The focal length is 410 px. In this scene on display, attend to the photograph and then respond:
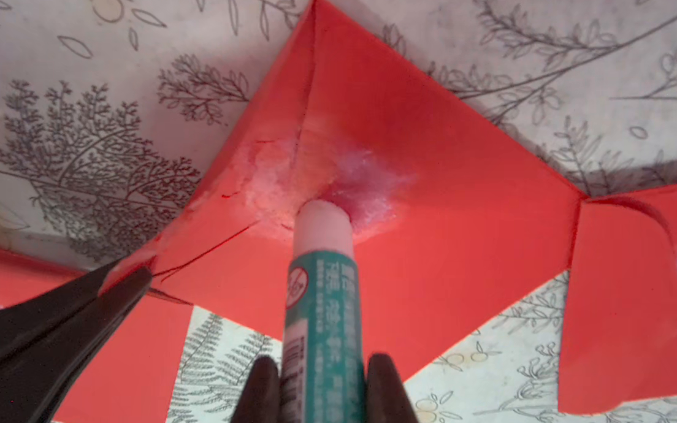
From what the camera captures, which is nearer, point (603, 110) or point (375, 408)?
point (375, 408)

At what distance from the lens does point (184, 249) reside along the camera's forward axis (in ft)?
0.454

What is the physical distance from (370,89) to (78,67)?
77 mm

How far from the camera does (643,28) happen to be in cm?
9.4

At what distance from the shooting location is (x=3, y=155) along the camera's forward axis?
117 millimetres

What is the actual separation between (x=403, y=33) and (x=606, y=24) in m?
0.046

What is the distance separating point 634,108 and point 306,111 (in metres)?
0.085

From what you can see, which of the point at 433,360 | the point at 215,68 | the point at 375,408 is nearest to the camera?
the point at 375,408

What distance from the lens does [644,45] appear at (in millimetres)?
97

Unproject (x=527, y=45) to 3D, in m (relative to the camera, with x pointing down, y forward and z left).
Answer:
(-0.037, 0.095, -0.044)

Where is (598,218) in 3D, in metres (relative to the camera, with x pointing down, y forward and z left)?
(0.001, 0.127, -0.077)

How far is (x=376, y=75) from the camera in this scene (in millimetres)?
101

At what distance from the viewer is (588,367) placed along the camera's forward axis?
0.179m

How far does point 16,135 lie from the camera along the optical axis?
11.3 cm

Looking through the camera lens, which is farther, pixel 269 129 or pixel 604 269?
pixel 604 269

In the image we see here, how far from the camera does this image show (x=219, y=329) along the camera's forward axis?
163 mm

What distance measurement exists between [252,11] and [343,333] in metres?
0.071

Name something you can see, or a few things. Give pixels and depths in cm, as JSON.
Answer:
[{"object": "glue stick", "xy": [321, 296], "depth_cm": 9.9}]
